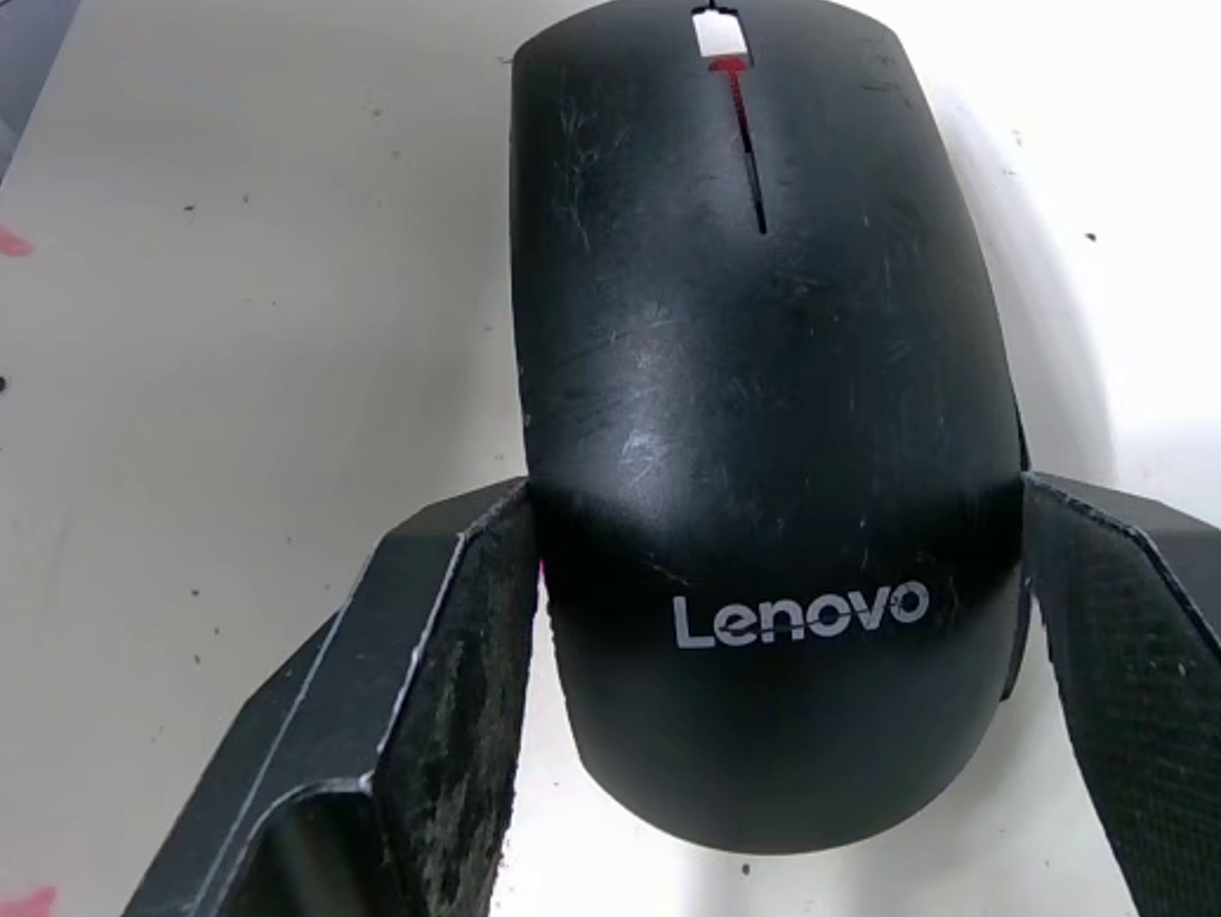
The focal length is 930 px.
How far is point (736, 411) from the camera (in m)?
0.09
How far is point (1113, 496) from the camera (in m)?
0.09
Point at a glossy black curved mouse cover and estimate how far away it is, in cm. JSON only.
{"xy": [771, 434], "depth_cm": 8.9}
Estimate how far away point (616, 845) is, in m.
0.11
